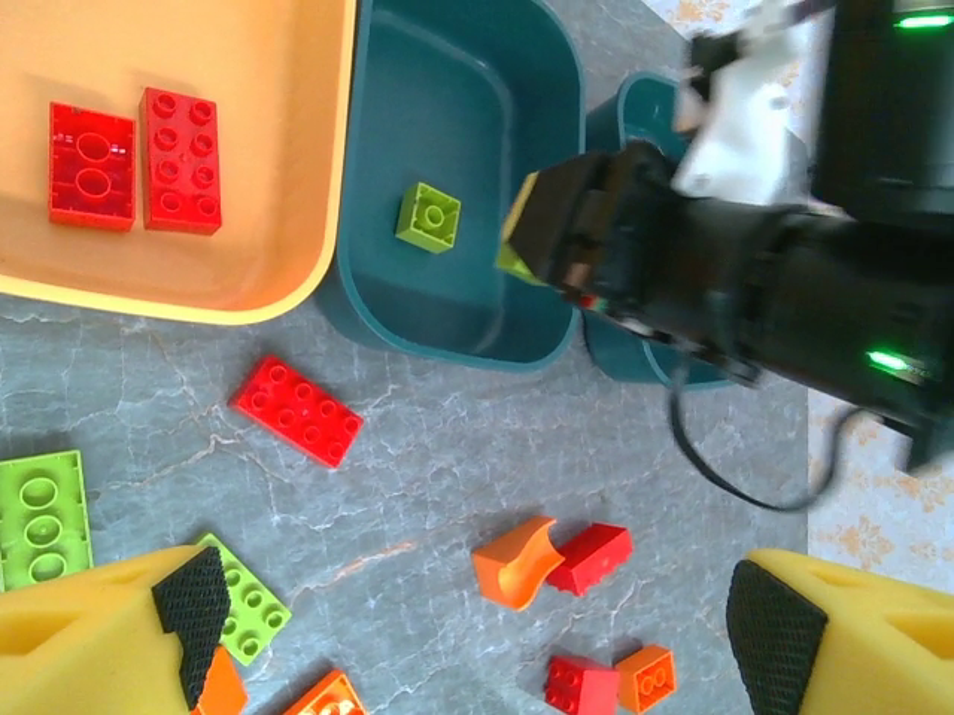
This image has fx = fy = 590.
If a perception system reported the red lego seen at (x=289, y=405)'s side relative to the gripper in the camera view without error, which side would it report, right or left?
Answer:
left
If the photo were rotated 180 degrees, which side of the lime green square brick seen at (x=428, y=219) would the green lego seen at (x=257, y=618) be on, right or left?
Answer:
right
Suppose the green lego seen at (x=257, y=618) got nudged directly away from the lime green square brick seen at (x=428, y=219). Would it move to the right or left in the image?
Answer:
left
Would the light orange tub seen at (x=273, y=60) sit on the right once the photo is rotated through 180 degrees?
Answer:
yes
